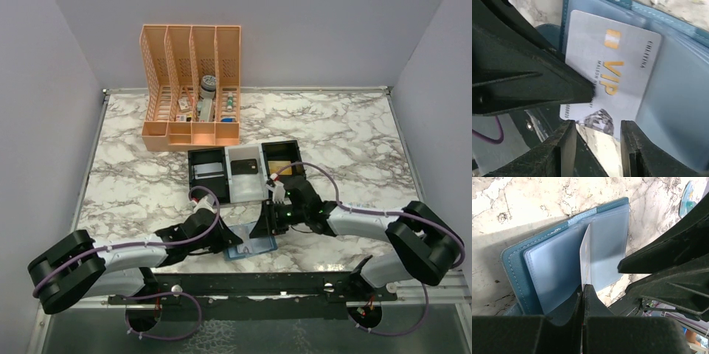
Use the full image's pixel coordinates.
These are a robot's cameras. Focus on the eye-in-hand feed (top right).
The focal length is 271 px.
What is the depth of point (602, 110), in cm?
18.7
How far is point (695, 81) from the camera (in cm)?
13.5
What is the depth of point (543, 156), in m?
0.09
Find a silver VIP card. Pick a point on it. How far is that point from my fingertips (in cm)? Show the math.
Where the fingertips would meet: pixel (598, 124), depth ≈ 14.9 cm
Silver VIP card: pixel (613, 74), depth ≈ 17.1 cm
Ahead = object depth − fingertip depth = 17.1 − 14.9 = 2.2 cm
Right of the fingertips ≈ 0.8 cm
Down from the fingertips ≈ -2.9 cm
Straight-line distance = √(ahead² + right² + down²) = √(2.2² + 0.8² + (-2.9)²) = 3.7 cm
